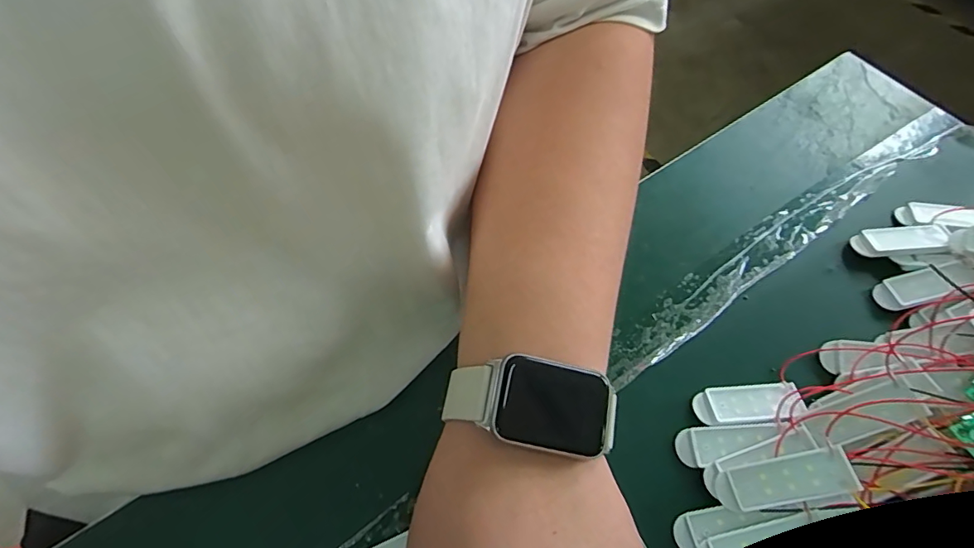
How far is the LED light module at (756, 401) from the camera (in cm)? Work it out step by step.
Edges: (692, 409), (803, 401)
True span: about 6.0 cm
Span in the image = sqrt((803 - 692)^2 + (409 - 401)^2) = 111 px
Focal length: about 490 px
Distance from the camera = focal length * true span / span in the image = 490 * 6.0 / 111 = 26.5 cm
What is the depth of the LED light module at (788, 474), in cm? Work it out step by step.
Edges: (716, 497), (854, 470)
True span: about 6.6 cm
Span in the image = sqrt((854 - 716)^2 + (497 - 470)^2) = 141 px
Distance from the camera = focal length * true span / span in the image = 490 * 6.6 / 141 = 22.9 cm
